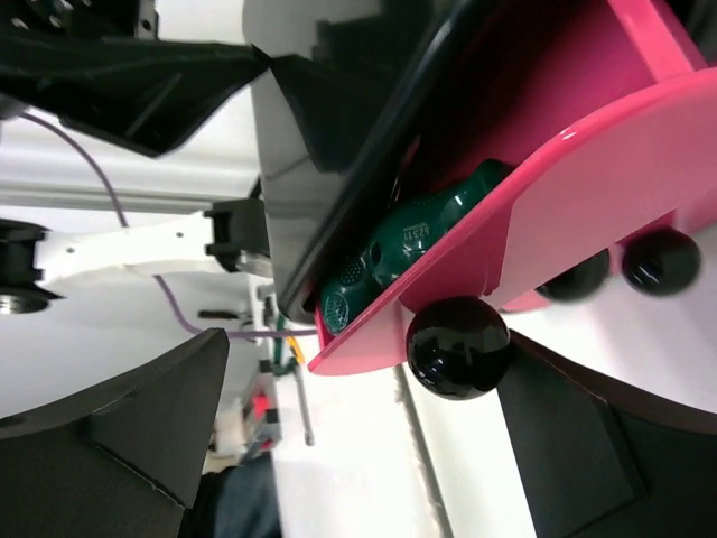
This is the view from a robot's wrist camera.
- larger camera distance the spot at pixel (x=113, y=351) or the top drawer at (x=584, y=157): the spot at pixel (x=113, y=351)
- the spot at pixel (x=262, y=382) depth value: 948 millimeters
- the spot at pixel (x=298, y=425) / the top drawer at (x=584, y=157) distance: 761 millimeters
- camera range to the spot at pixel (x=298, y=425): 766 millimeters
- the spot at pixel (x=368, y=457) observed depth: 517 millimeters
